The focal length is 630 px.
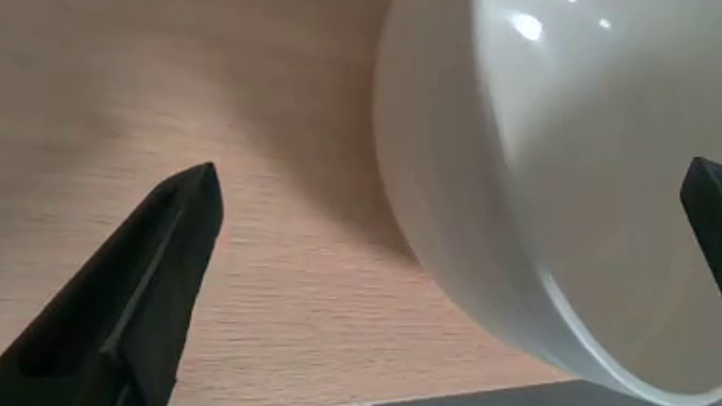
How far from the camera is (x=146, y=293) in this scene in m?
0.09

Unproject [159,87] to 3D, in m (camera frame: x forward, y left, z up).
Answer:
(0.155, 0.048, 0.028)

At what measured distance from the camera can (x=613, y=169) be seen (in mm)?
224

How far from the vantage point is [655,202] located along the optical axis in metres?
0.22

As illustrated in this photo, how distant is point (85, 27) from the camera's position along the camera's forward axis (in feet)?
0.48

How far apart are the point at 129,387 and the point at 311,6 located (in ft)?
0.41

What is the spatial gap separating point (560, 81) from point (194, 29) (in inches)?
5.19

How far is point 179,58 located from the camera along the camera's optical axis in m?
0.16

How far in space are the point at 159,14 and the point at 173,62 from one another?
0.46 inches

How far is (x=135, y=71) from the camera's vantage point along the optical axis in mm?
152

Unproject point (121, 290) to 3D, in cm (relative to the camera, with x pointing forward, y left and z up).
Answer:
(9.4, 3.5, -1.3)

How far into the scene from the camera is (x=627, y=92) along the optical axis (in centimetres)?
22.4

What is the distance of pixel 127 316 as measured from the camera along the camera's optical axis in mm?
90

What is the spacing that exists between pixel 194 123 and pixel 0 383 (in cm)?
9.0

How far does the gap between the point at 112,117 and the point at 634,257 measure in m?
0.17

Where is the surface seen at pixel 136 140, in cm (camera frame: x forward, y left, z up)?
(15.0, 5.2, 1.5)

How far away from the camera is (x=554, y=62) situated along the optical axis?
0.22 metres
